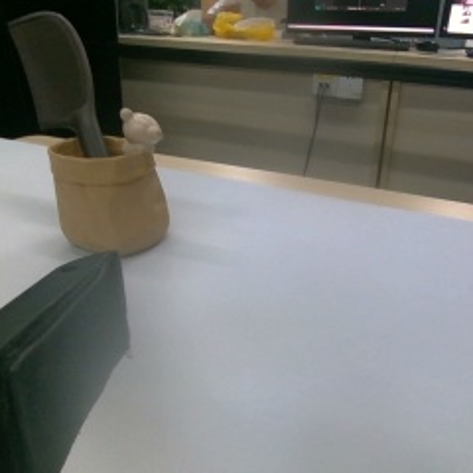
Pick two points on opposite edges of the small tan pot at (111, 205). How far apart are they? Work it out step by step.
True size ≈ 7.5 cm
Opposite edges: (58, 203), (159, 186)
Apparent size = √((159 - 58)² + (203 - 186)²) = 102 px
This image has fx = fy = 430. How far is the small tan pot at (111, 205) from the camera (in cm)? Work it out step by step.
Depth = focal length · true size / apparent size = 430 · 7.5 / 102 = 31.6 cm
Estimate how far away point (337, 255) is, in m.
0.346
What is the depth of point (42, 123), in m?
0.349
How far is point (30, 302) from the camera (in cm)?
6.5
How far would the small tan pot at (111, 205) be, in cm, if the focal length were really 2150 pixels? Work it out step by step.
Depth = focal length · true size / apparent size = 2150 · 7.5 / 102 = 158.1 cm
